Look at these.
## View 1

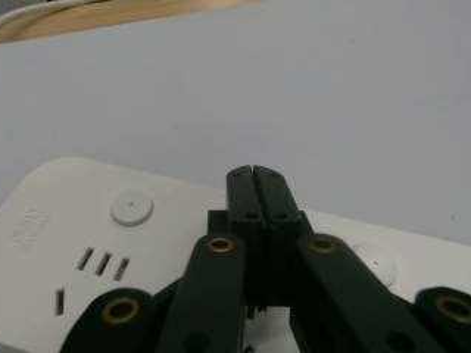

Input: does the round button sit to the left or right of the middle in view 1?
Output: left
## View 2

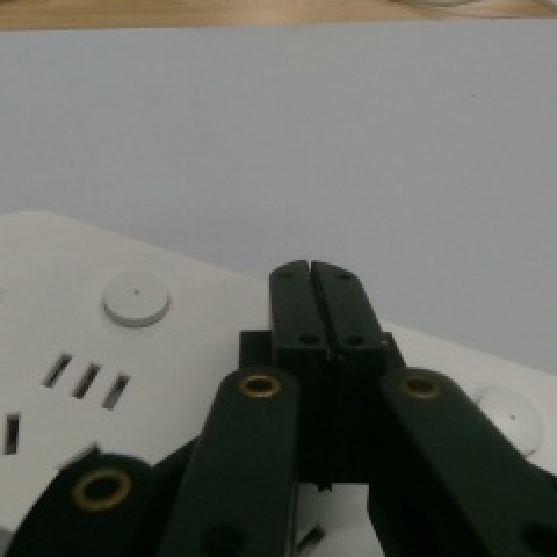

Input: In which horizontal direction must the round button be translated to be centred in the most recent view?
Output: right
